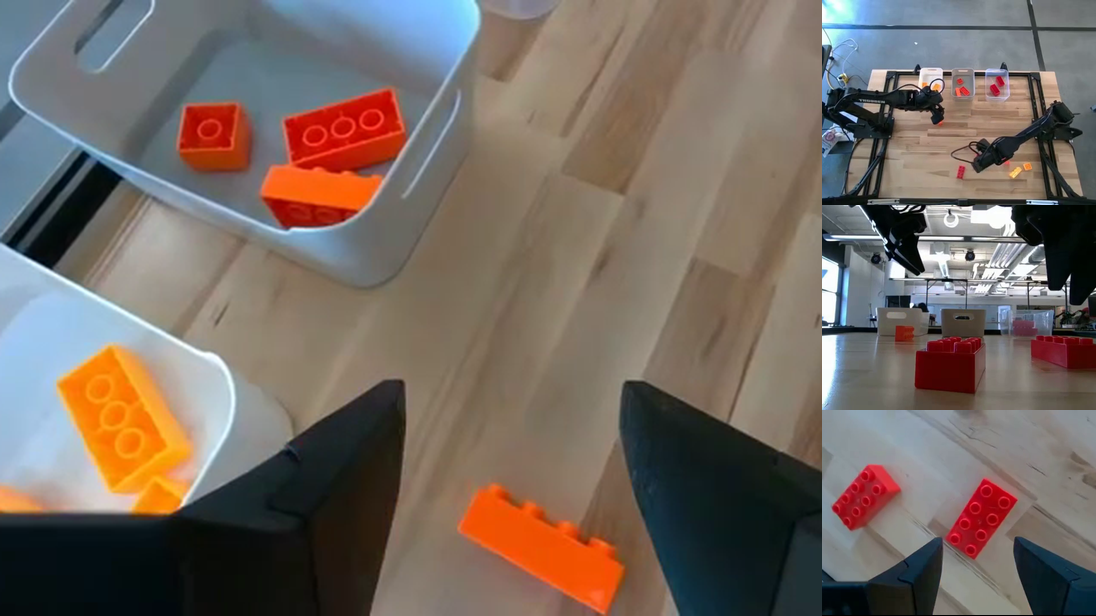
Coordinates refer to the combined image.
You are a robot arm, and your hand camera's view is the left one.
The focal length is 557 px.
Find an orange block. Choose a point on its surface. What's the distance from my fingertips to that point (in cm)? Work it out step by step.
Where the fingertips would meet: pixel (523, 409), depth: about 11.0 cm
Orange block: pixel (540, 546), depth: about 21.8 cm
Ahead = object depth - fingertip depth = 21.8 - 11.0 = 10.8 cm
Right of the fingertips: about 1.7 cm
Down from the fingertips: about 7.3 cm
Total distance = sqrt(ahead^2 + right^2 + down^2) = sqrt(10.8^2 + 1.7^2 + 7.3^2) = 13.1 cm
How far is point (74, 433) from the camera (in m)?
0.276
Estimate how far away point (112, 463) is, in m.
0.249
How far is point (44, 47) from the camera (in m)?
0.263
